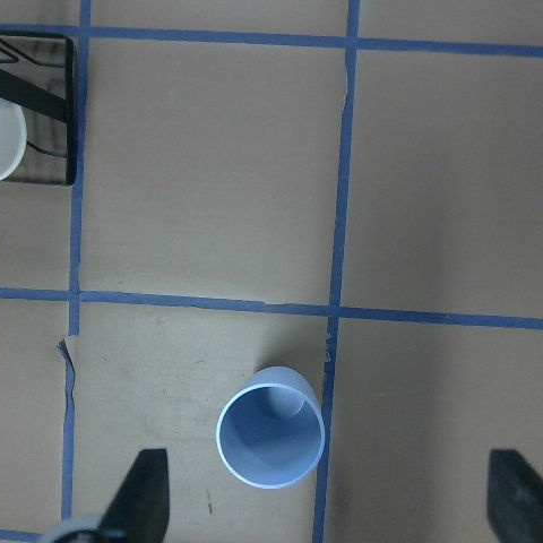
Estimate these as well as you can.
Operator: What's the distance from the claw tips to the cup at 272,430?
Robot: 320 millimetres
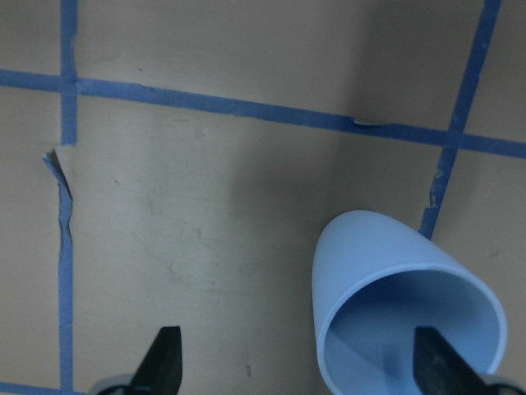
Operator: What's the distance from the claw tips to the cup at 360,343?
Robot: 73 millimetres
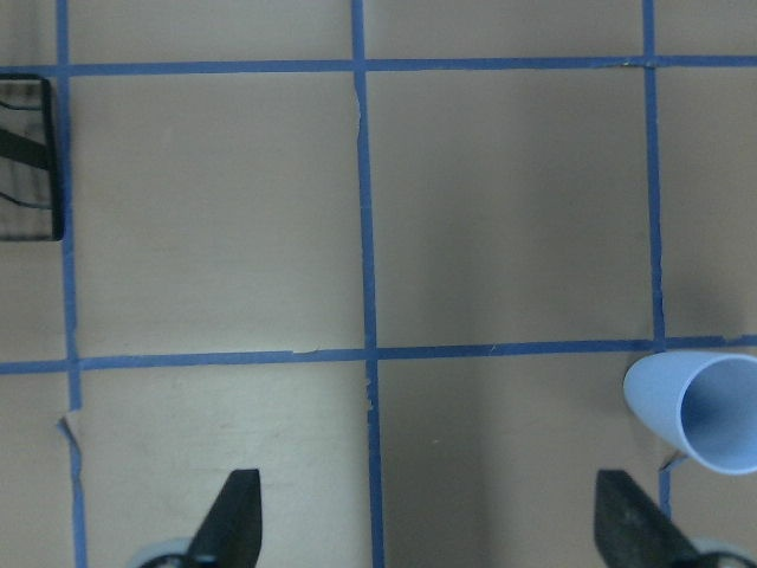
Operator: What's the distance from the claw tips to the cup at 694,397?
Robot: 379 millimetres
